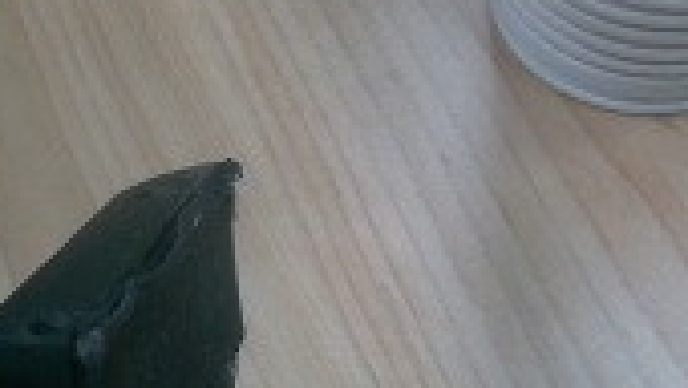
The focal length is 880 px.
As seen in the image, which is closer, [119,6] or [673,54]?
[673,54]

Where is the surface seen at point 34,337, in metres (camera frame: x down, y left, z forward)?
(0.010, 0.022, 0.068)

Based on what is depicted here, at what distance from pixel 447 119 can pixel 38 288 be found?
0.437 feet

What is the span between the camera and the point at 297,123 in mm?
202

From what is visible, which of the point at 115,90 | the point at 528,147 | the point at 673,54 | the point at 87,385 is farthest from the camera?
the point at 115,90

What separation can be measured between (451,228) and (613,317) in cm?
3.8

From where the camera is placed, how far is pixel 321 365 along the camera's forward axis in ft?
0.577

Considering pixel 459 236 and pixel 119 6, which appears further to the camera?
pixel 119 6

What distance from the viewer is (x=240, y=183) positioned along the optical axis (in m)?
0.197

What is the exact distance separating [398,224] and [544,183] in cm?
3.3

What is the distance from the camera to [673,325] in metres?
0.169

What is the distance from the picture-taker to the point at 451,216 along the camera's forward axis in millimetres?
186

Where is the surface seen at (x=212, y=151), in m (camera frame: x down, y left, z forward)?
(-0.010, 0.028, 0.202)

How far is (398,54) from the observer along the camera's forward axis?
0.678 feet

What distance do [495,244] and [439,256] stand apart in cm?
1.2

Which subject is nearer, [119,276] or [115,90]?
[119,276]

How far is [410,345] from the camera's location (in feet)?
0.575

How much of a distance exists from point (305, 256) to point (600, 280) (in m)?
0.061

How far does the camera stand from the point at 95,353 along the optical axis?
0.225 ft

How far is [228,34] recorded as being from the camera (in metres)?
0.215

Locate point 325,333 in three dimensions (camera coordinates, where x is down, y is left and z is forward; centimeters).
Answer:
(2.8, 0.3, 17.9)

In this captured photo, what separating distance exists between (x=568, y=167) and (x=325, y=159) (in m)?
0.053

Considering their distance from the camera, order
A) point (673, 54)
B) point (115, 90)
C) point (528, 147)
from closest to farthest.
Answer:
point (673, 54) → point (528, 147) → point (115, 90)
